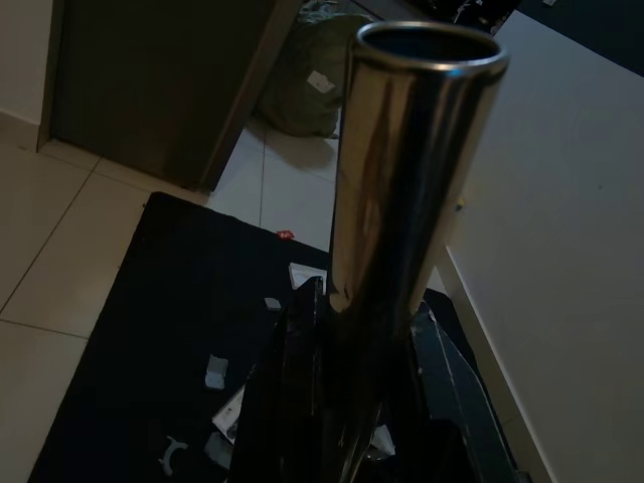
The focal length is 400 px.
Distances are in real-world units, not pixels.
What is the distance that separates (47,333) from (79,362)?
0.084 metres

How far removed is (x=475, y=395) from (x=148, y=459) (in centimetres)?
77.3

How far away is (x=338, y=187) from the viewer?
0.063 m

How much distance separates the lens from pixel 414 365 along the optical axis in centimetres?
7.0

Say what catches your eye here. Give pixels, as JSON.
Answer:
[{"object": "bag", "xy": [312, 74]}, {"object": "hollow chrome tube", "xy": [408, 171]}, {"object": "door", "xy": [152, 82]}]

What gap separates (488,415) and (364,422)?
34 mm

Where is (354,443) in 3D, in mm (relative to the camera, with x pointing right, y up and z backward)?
(8, -48, -96)

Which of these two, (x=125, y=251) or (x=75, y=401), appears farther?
(x=125, y=251)

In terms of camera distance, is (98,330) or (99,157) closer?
(98,330)

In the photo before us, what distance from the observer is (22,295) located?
2.530ft

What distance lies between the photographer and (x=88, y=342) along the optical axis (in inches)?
30.24

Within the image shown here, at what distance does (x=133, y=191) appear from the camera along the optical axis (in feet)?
3.556

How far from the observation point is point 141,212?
104.7 centimetres

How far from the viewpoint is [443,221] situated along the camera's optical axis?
0.201 feet

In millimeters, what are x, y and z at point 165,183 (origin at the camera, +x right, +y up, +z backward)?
(-456, 174, -1174)

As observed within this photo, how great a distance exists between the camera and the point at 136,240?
975 millimetres

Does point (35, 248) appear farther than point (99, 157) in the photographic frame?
No

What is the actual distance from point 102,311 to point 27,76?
55.4 cm
